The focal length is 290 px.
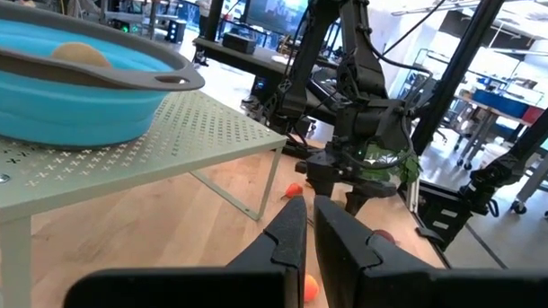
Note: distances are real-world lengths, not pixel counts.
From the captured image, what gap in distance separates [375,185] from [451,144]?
4806mm

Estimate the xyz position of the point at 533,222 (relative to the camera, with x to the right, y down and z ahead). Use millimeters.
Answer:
(2959, 779, 3206)

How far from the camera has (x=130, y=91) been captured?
0.710 feet

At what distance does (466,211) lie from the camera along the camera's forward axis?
2.611 ft

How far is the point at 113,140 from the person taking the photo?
0.249 meters

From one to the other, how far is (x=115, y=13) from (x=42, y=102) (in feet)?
17.243

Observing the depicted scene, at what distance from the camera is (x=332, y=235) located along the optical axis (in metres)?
0.079

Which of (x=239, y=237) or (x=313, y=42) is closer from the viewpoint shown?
(x=239, y=237)

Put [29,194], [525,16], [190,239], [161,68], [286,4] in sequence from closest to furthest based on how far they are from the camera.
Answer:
1. [29,194]
2. [161,68]
3. [190,239]
4. [286,4]
5. [525,16]

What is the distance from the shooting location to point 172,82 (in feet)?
0.752

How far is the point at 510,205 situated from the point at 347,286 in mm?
4296

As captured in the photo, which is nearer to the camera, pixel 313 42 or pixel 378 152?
pixel 378 152

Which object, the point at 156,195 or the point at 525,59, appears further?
the point at 525,59

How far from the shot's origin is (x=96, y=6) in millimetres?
4221

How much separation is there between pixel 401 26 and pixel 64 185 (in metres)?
5.553

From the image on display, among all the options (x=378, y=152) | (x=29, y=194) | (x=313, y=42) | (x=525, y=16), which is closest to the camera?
(x=29, y=194)

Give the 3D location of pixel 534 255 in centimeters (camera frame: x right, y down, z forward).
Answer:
(230.9, 89.8, 248.5)

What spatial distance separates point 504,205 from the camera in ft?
11.054

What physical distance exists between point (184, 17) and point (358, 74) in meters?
5.667

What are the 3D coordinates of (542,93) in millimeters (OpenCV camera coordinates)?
(3878, -871, 4064)

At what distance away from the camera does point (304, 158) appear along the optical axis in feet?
2.538

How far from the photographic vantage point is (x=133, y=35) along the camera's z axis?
0.343m

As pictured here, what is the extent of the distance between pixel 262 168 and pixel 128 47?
38.2 centimetres
